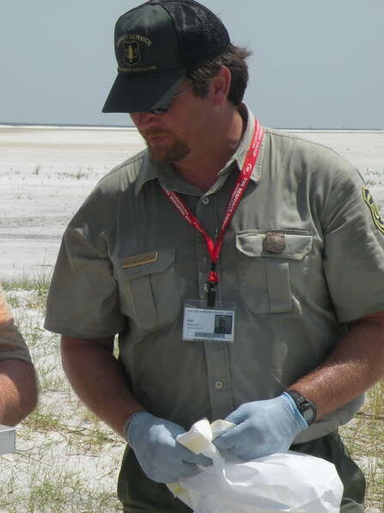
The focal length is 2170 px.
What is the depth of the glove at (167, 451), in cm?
355.0
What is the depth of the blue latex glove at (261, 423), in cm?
355.0
